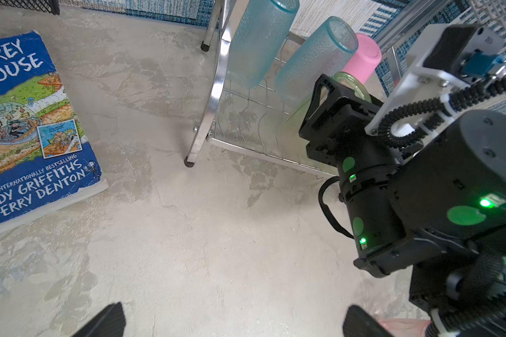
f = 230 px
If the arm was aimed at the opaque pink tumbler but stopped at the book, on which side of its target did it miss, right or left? left
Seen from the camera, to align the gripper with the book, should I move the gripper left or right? left
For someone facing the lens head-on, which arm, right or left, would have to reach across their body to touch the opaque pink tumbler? right
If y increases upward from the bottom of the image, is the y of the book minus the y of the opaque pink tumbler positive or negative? negative
